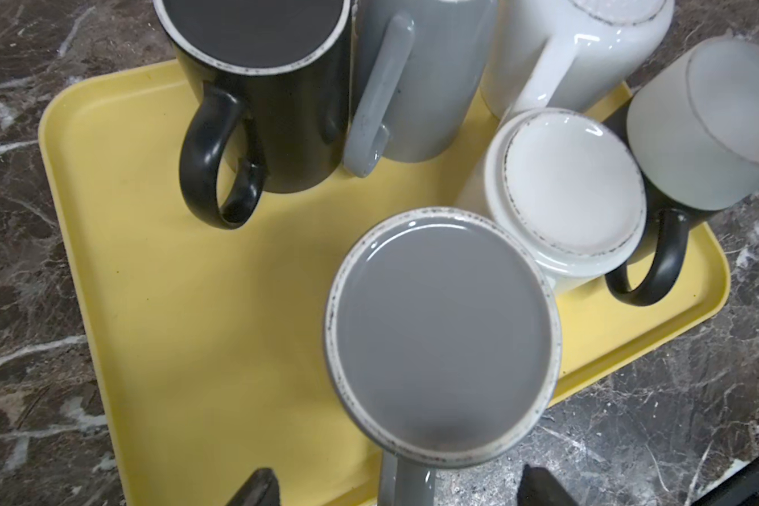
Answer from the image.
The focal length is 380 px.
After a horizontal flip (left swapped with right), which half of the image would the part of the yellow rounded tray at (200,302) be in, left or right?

right

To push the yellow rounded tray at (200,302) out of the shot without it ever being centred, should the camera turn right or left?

right

